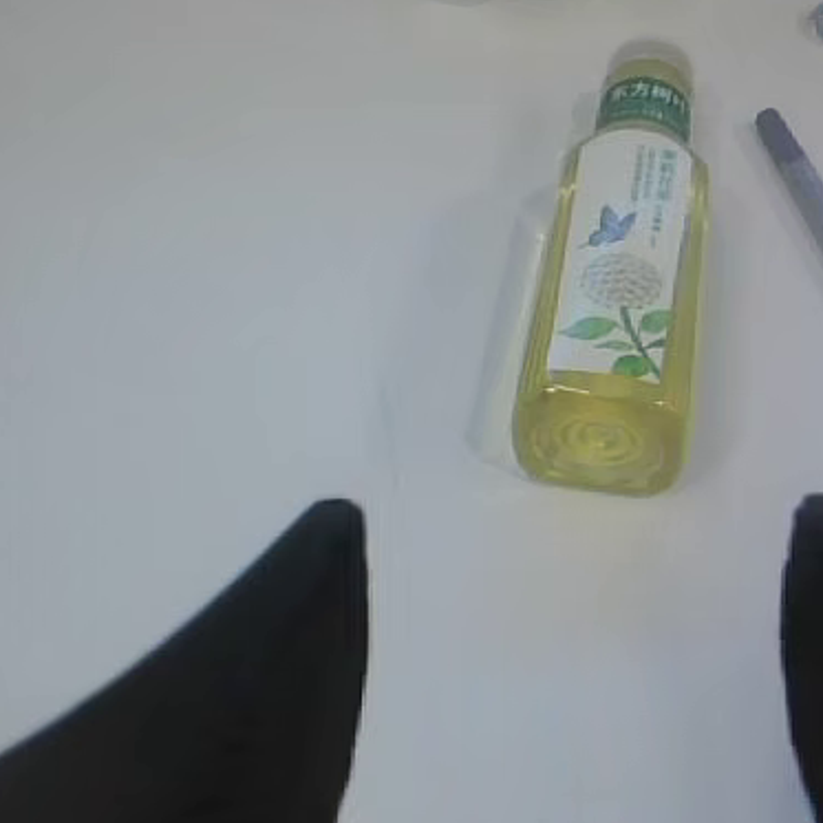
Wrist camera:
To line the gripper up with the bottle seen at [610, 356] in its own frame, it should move 1 centimetre to the right and 8 centimetres down.
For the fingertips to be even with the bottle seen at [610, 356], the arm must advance 22 centimetres.
